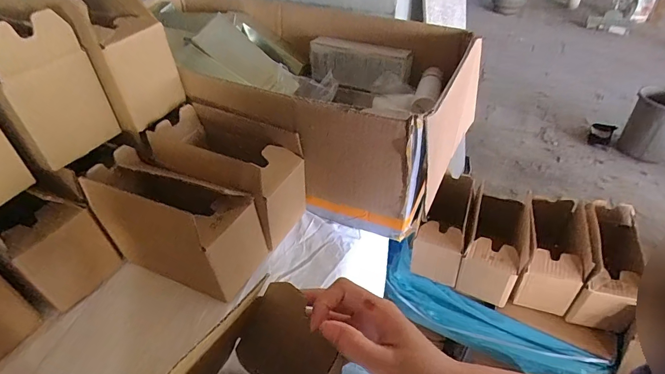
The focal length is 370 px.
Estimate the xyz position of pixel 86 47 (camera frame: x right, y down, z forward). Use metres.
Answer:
(-0.277, -0.157, 0.422)

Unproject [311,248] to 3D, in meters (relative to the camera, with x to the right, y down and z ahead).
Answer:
(-0.031, 0.094, 0.569)

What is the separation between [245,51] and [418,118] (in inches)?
14.55

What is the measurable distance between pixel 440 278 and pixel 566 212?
289 millimetres

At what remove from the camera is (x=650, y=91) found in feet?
5.884

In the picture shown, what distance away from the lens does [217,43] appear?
654 millimetres

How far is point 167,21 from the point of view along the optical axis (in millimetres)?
762

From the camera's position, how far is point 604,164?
5.952 feet

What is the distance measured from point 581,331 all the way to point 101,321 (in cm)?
80.3

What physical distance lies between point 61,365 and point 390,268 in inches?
24.59

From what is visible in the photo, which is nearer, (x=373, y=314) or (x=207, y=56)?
(x=373, y=314)

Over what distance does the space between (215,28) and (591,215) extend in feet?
2.610

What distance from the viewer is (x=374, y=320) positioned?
287 mm

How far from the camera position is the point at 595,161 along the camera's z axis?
184.5cm

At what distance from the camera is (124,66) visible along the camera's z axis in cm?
44.3

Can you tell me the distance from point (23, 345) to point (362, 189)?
0.452 meters

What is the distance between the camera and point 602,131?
2.000 m

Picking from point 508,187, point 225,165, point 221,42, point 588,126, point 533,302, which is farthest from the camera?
point 588,126

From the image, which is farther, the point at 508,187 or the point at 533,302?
the point at 508,187

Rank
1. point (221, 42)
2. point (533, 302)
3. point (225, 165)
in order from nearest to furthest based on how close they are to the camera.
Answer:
point (225, 165)
point (221, 42)
point (533, 302)

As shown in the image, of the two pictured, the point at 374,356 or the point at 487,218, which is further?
the point at 487,218

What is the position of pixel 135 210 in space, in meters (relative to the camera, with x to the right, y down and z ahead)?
(-0.224, 0.027, 0.426)

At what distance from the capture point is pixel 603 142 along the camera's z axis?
1.964m
